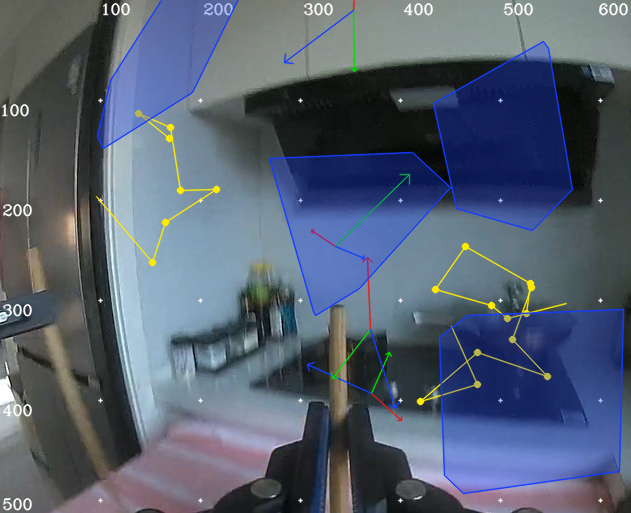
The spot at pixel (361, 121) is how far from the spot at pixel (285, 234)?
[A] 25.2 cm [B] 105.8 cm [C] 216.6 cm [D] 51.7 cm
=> [D]
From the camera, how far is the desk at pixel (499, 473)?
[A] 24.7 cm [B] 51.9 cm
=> [B]
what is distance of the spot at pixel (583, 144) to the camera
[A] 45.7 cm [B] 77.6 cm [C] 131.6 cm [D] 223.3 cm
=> [B]
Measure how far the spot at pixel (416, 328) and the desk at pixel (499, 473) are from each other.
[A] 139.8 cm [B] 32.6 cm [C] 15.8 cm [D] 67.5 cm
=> [D]
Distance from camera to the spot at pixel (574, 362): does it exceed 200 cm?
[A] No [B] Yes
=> [A]
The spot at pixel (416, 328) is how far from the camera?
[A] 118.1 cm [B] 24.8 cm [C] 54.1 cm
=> [A]
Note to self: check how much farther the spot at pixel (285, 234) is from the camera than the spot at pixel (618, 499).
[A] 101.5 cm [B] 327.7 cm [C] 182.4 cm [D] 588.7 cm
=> [A]
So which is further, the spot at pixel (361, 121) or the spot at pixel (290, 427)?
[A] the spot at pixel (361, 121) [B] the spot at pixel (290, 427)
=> [A]
